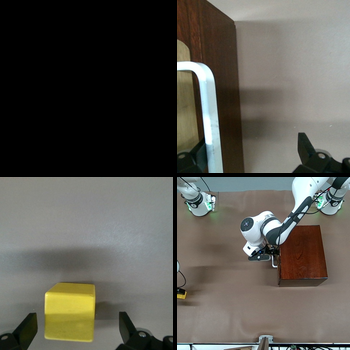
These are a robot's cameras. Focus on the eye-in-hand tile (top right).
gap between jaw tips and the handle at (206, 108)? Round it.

My estimate: 7 cm.

